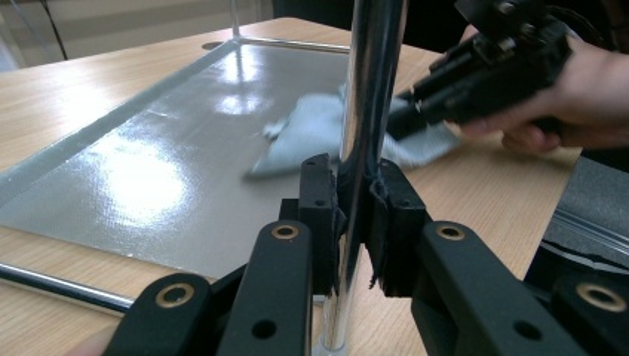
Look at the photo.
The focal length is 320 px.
The distance between the lens and the surface at (600, 248) is 107.3 cm.
Seen from the camera, the surface at (571, 45) lies at a depth of 22.7 cm.
From the look of it, the surface at (150, 298) is 5.7 cm from the camera.
Measured point to point, the surface at (571, 45) and the surface at (150, 298) are 29.6 cm apart.
From the look of it, the surface at (244, 82) is 41.6 cm from the camera.
In this image, the depth of the surface at (290, 258) is roughly 6.5 cm.
Along the camera's viewing axis, the surface at (527, 241) is 21.2 cm out.
